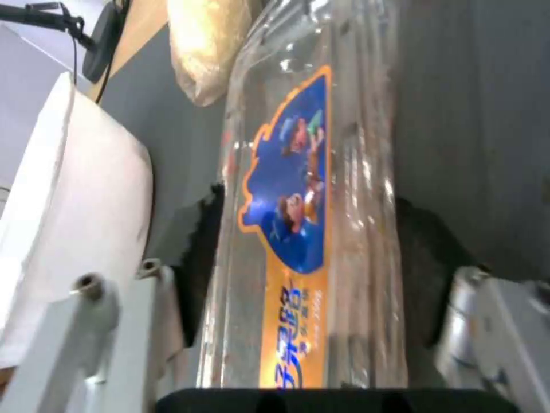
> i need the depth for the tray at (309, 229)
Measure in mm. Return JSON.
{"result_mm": 125}
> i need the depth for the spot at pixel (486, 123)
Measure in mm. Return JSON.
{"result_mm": 117}
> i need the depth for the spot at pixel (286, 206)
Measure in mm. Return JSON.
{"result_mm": 135}
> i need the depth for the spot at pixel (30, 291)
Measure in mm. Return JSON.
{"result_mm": 204}
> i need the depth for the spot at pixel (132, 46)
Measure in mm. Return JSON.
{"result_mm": 509}
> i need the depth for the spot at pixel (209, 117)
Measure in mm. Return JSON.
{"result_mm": 258}
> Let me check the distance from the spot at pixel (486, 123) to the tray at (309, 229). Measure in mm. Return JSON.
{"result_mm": 82}
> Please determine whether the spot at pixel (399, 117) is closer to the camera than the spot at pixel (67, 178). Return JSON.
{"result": true}
